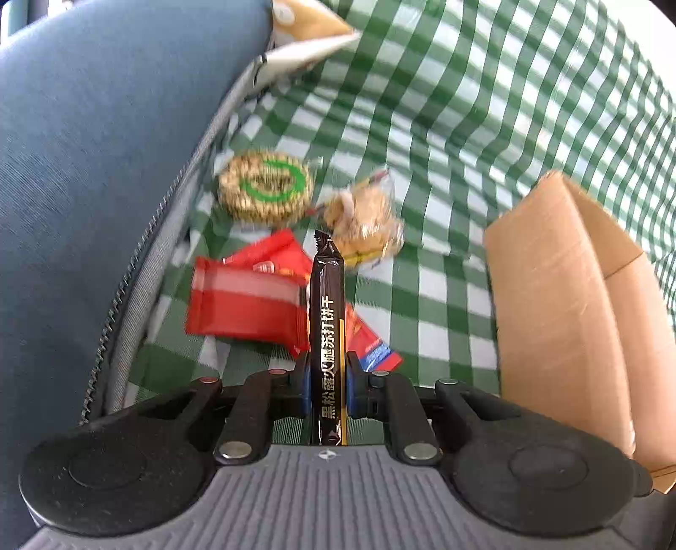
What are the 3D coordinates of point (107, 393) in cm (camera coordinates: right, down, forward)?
(-13.1, 6.5, 14.4)

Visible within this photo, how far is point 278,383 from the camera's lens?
3.93 inches

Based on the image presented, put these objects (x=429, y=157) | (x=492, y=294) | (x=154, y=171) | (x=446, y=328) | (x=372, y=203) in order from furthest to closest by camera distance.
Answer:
1. (x=429, y=157)
2. (x=492, y=294)
3. (x=446, y=328)
4. (x=372, y=203)
5. (x=154, y=171)

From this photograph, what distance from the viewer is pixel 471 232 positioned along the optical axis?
1.152 feet

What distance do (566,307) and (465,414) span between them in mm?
216

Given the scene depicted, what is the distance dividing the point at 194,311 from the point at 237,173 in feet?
0.424

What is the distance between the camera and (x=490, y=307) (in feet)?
1.019

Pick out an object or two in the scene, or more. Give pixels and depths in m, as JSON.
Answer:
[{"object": "blue cushion", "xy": [93, 169], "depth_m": 0.103}, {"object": "black cracker packet", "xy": [326, 334], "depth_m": 0.135}]

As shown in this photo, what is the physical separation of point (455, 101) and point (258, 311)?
0.397 m

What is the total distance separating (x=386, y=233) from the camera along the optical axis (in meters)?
0.242

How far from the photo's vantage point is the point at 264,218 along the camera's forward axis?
0.243 meters

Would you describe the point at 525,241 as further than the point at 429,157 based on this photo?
No

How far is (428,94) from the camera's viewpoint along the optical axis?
376 mm

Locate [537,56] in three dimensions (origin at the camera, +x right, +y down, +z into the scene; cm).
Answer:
(33.6, -36.5, 31.9)

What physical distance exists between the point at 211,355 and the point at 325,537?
0.157m

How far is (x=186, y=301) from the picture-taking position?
184 mm

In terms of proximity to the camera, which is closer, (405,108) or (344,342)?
(344,342)

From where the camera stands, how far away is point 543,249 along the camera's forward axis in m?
0.253
